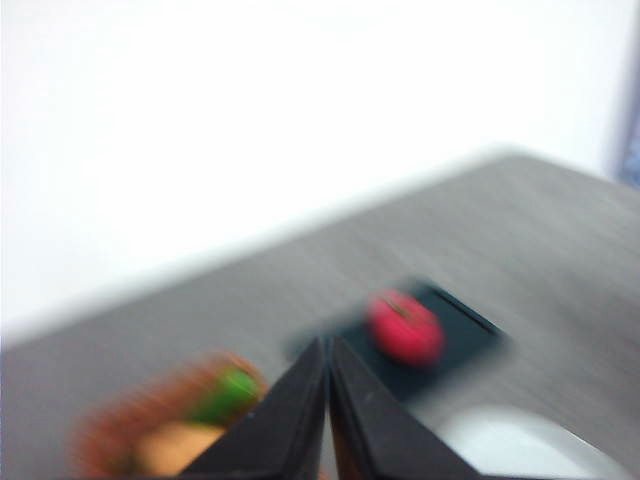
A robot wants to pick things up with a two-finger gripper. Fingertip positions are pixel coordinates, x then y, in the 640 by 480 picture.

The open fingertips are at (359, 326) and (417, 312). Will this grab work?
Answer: Yes

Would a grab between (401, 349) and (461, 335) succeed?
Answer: No

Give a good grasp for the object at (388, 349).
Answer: [[375, 344], [435, 331]]

